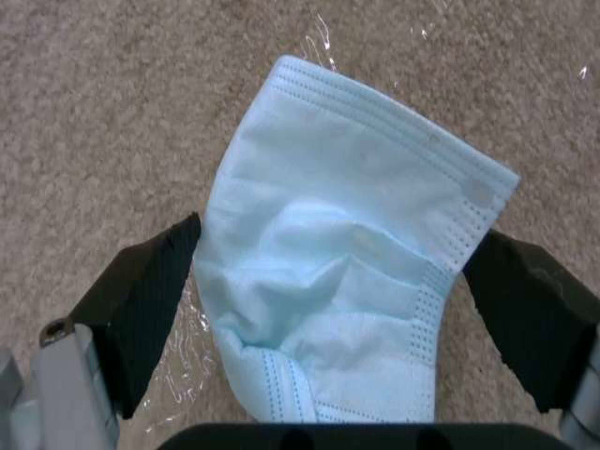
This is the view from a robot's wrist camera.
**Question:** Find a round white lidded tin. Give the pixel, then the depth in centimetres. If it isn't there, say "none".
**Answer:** none

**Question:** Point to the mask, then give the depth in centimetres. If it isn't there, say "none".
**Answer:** (350, 250), 12 centimetres

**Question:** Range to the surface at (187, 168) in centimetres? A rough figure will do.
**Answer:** 13 centimetres

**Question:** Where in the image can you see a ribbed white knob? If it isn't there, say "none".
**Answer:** none

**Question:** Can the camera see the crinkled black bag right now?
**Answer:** Nope

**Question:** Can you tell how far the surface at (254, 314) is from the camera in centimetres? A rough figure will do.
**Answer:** 12 centimetres

